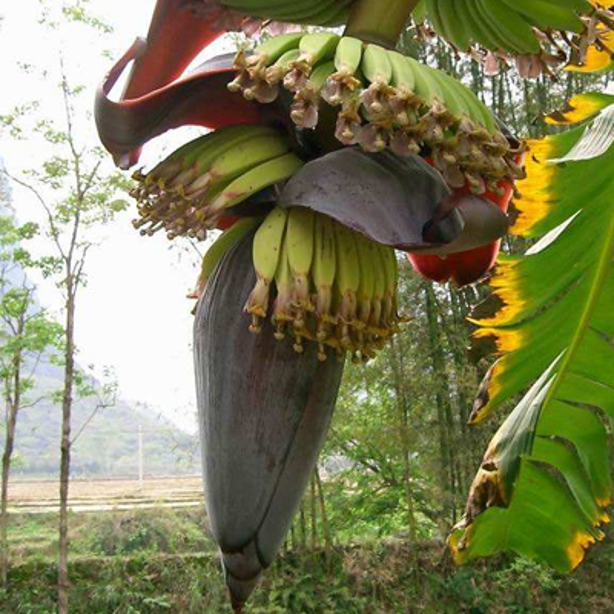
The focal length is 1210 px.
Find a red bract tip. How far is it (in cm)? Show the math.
Location: (467, 258)
Opposite edges: (438, 281), (513, 186)
Size in the image = sqrt((513 - 438)^2 + (281 - 186)^2) = 121 px
Actual size: about 9.0 cm
Distance from the camera = focal length * actual size / size in the image = 1210 * 9.0 / 121 = 90.0 cm
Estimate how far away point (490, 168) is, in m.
0.802
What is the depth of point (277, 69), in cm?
79.0
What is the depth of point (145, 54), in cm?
83.1
